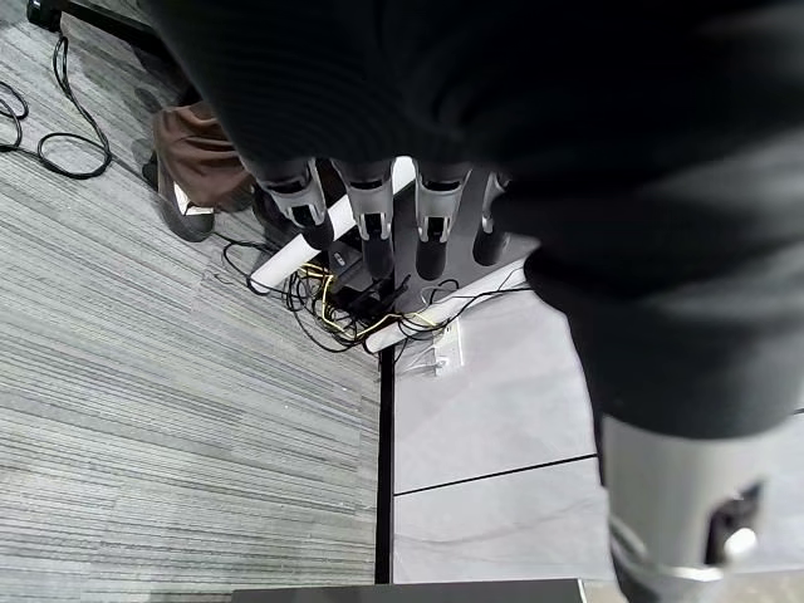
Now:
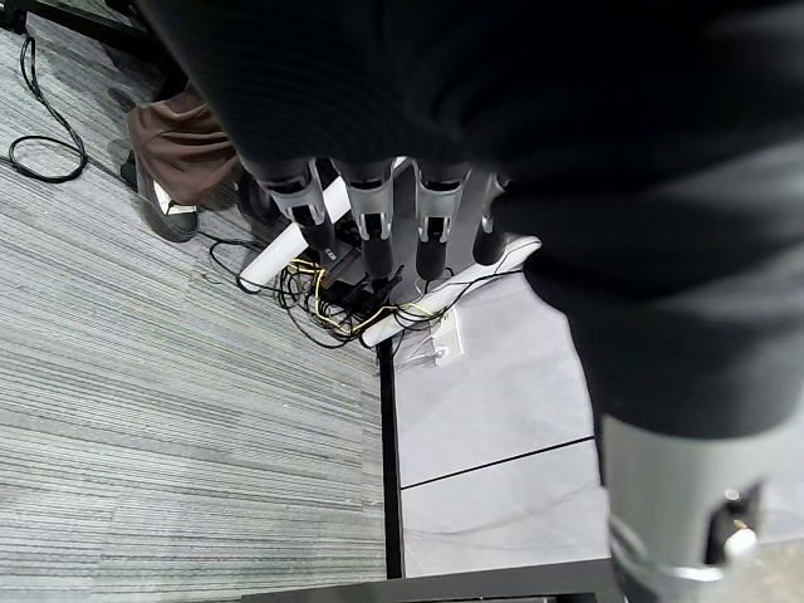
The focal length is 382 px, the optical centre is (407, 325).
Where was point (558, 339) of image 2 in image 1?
[556, 358]
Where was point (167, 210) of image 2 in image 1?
[185, 211]
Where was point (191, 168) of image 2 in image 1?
[211, 173]
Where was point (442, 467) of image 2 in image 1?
[435, 477]
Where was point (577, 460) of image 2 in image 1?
[567, 479]
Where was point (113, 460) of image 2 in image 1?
[118, 450]
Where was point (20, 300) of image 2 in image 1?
[40, 292]
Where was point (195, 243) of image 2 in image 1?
[209, 243]
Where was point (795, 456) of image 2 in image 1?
[781, 490]
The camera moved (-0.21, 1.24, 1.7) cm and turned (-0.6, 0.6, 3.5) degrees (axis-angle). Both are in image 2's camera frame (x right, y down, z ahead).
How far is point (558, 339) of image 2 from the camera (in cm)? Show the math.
In image 1: (556, 358)
Lens distortion: small
With the camera's turn undone = (556, 358) rotated by (0.6, -0.6, -3.5) degrees = (553, 345)
Shift in y = 345 − 339 = 6 px, too small to triangulate
Estimated depth ≈ 73.9 cm
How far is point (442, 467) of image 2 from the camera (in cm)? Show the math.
In image 1: (435, 477)
Lens distortion: small
With the camera's turn undone = (435, 477) rotated by (0.6, -0.6, -3.5) degrees = (440, 470)
Shift in y = 470 − 467 = 3 px, too small to triangulate
Estimated depth ≈ 76.9 cm
